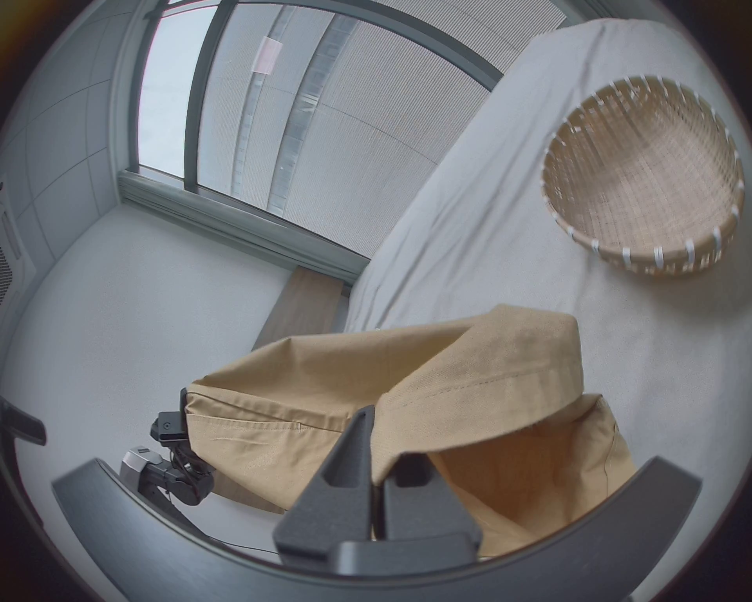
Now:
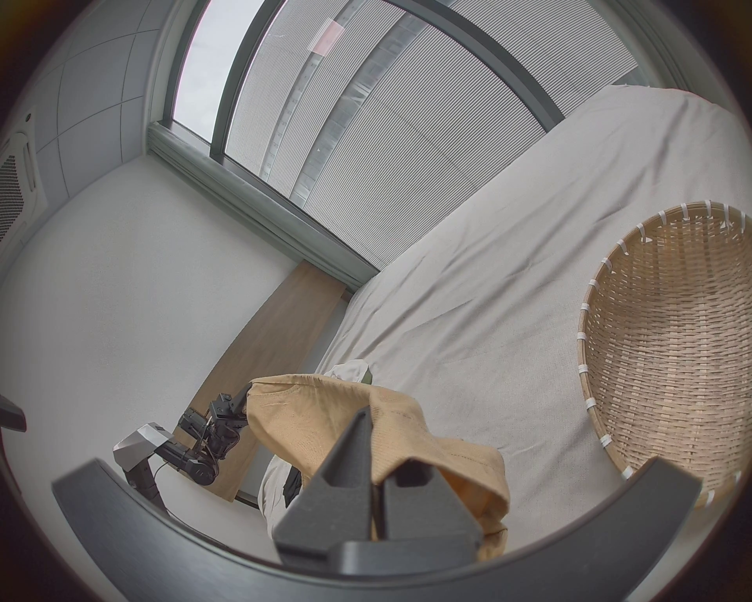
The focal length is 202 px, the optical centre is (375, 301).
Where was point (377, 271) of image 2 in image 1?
[369, 259]
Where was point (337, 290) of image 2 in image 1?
[336, 286]
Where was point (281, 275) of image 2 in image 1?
[280, 285]
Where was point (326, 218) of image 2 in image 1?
[309, 221]
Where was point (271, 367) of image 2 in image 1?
hidden
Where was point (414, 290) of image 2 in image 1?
[409, 255]
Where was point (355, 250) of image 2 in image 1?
[343, 245]
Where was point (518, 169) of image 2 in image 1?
[473, 130]
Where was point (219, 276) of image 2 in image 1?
[220, 299]
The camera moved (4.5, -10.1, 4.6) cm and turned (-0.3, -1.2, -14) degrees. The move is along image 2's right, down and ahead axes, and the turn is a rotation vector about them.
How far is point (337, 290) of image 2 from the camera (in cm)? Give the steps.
Same point in image 1: (336, 286)
Lens distortion: small
Corrected for the turn = (336, 286) rotated by (0.3, 1.2, 14) degrees = (345, 277)
Disparity in y = 277 − 290 = -13 px
Pixels from centre = 277 − 301 = -24 px
Depth = (focal length × move down − pixels from centre × move ahead) ÷ disparity = (202 × (-10.1) − (-24) × 4.6) ÷ (-13) = (-2040.2 − (-110.4)) ÷ (-13) = -1929.8 ÷ (-13) = 148.4 cm
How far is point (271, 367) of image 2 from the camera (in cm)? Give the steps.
Same point in image 1: hidden, so can't triangulate
Depth by eye ≈ 99.3 cm
